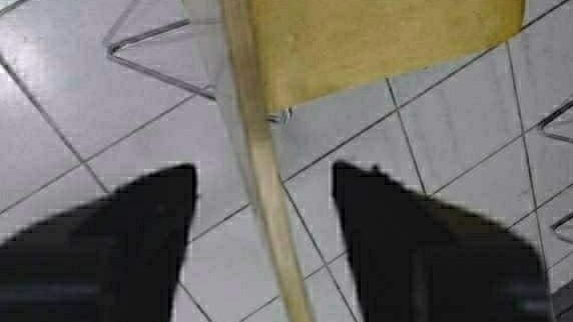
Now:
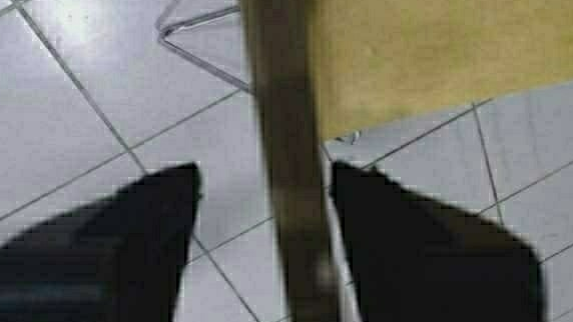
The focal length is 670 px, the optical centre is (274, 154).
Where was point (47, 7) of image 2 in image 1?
[5, 31]
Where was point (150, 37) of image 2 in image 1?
[99, 54]
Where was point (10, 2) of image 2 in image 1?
out of view
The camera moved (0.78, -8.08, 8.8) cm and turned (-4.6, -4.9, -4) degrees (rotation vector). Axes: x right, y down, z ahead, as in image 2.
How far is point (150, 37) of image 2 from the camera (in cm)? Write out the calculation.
Same point in image 1: (99, 54)
Lens distortion: small
Corrected for the turn = (99, 54) rotated by (4.6, 4.9, 4) degrees = (166, -9)
Disparity in y = -9 - 37 = -46 px
Pixels from centre = -9 - 154 = -163 px
Depth = (focal length × move down - pixels from centre × move ahead) / disparity = (670 × (-8.08) - (-163) × 8.8) / (-46) = (-5413.6 - (-1434.4)) / (-46) = -3979.2 / (-46) = 86.5 cm
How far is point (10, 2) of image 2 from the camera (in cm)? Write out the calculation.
Same point in image 1: out of view, so can't triangulate
Estimated depth ≈ 80.7 cm
